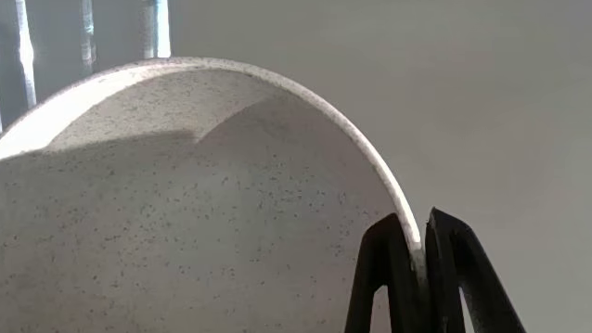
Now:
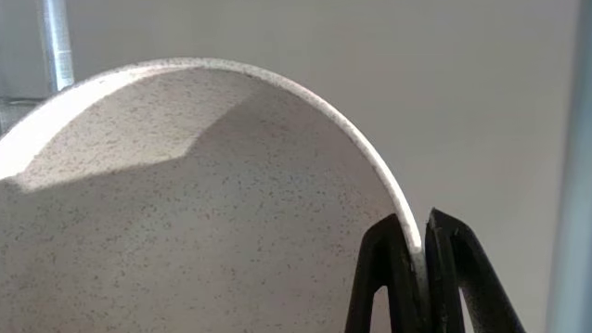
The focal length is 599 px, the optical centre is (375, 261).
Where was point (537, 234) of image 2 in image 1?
out of view
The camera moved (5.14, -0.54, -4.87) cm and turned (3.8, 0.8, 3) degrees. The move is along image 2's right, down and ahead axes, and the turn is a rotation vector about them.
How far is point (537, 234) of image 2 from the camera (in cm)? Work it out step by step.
In image 1: out of view, so can't triangulate
Depth ≈ 29.7 cm
